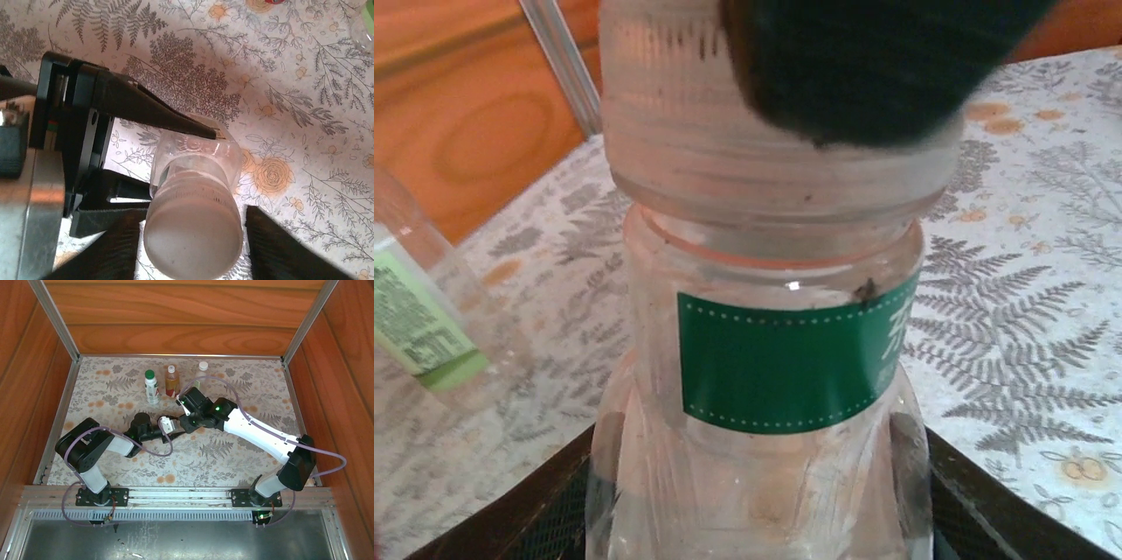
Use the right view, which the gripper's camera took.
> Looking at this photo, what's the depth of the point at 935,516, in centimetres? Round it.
About 7 cm.
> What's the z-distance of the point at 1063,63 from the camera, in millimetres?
About 463 mm.
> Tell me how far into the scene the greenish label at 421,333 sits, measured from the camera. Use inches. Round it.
About 10 in.
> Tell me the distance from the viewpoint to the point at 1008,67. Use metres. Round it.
About 0.49 m.
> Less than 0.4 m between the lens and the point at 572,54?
No.
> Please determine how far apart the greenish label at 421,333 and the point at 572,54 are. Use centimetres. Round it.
About 60 cm.
